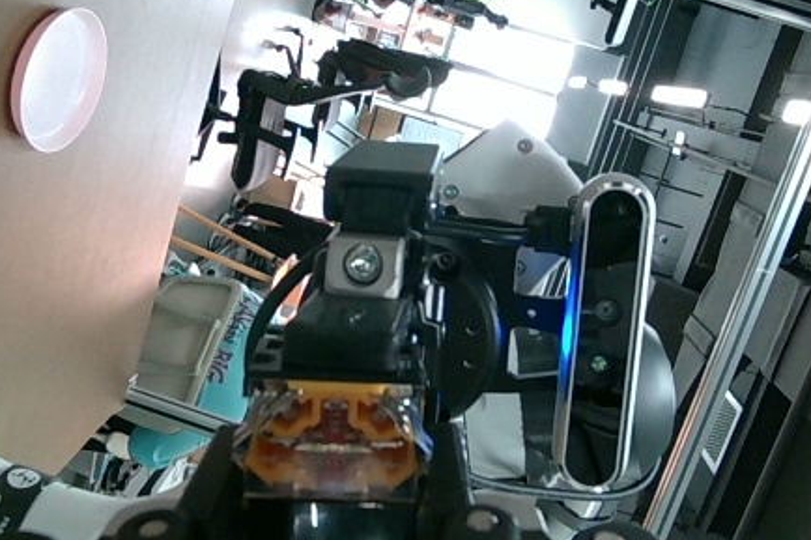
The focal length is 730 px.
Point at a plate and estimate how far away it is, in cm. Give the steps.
Position in the image: (60, 70)
Edges: (34, 149), (82, 7)
Apparent span = sqrt((82 - 34)^2 + (149 - 7)^2) = 150 px
True span ≈ 18.1 cm
Depth = focal length * true span / apparent span = 730 * 18.1 / 150 = 88.1 cm
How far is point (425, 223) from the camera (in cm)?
16.0
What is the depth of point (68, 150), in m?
0.968
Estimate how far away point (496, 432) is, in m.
0.250
